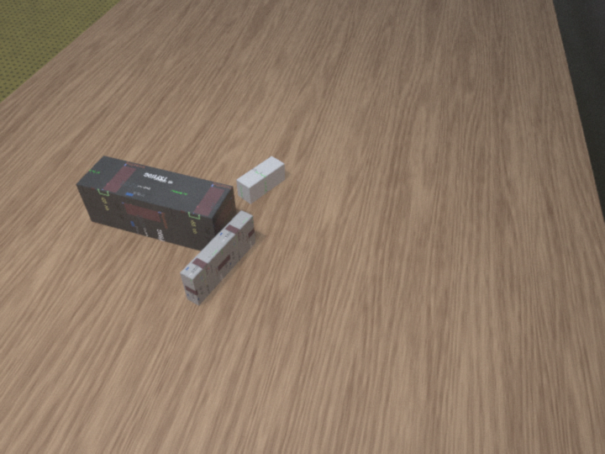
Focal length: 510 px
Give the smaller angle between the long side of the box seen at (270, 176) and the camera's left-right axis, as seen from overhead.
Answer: 48 deg
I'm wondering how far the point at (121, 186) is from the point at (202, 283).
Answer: 163 millimetres
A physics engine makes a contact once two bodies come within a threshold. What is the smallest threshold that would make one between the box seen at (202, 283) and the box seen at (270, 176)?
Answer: 61 millimetres
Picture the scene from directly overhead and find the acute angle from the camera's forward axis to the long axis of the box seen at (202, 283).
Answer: 31 deg
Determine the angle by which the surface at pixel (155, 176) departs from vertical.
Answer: 90 deg
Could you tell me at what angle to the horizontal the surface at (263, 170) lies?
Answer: 0 deg
